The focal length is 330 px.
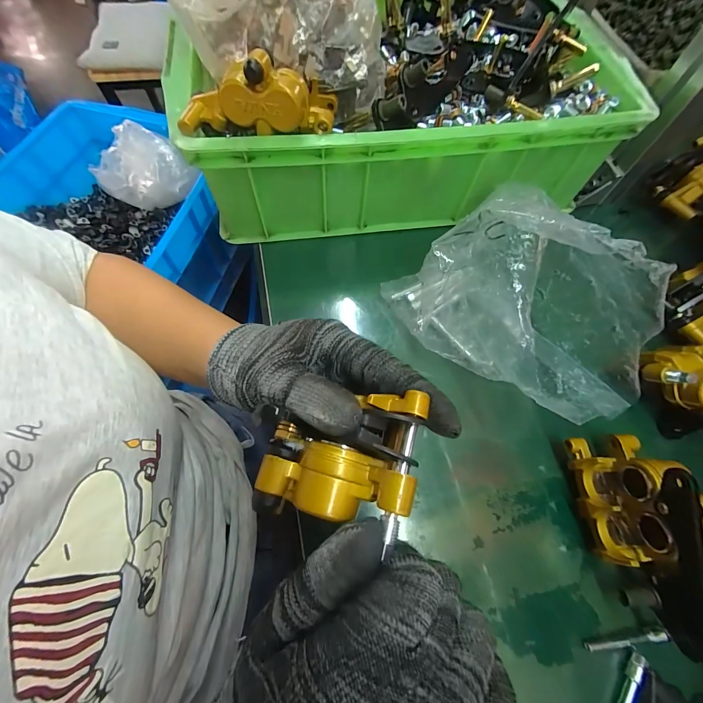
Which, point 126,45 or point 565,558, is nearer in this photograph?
point 565,558

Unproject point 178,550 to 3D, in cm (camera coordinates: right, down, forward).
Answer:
(-10.9, 12.5, 20.6)

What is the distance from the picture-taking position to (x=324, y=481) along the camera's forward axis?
0.465 feet

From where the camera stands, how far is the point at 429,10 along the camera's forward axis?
1.253 ft

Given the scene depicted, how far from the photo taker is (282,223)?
0.34 metres

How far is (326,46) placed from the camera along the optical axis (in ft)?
0.85

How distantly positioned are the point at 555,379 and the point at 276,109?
30.7cm

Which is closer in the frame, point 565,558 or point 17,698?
point 17,698

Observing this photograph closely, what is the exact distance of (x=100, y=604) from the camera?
0.14 meters

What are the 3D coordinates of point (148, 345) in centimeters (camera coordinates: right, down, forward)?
(-14.7, -0.4, 23.7)

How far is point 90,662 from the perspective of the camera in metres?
0.14

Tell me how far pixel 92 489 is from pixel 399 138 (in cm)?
30.8

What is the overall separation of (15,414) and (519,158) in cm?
41.3

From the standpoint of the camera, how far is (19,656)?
12.1 centimetres

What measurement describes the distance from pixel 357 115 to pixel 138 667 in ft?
1.31

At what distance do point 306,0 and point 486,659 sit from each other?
0.42 meters

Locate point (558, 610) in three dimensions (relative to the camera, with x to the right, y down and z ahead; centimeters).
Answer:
(14.8, 18.4, 23.3)

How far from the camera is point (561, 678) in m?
0.22

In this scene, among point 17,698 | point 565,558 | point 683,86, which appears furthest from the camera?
point 683,86

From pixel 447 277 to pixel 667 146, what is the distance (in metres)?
0.27

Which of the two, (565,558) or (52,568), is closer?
(52,568)

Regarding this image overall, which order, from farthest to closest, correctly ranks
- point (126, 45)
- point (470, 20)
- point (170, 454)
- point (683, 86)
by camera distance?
point (126, 45), point (470, 20), point (683, 86), point (170, 454)

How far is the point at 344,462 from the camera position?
5.66 inches
